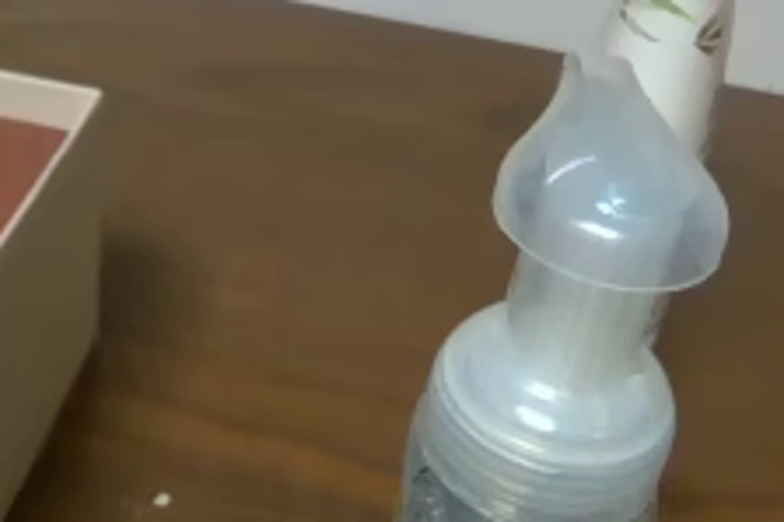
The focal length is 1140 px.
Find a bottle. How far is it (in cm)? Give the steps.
Position in the image: (544, 415)
Edges: (412, 437), (654, 496)
Size in pixels = √((654 - 412)² + (496 - 437)²) = 249 px
Physical size ≈ 3.9 cm
Distance from the camera = focal length · physical size / size in pixels = 1140 · 3.9 / 249 = 17.9 cm
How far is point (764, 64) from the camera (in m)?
0.583
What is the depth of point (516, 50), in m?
0.601
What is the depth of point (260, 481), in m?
0.334
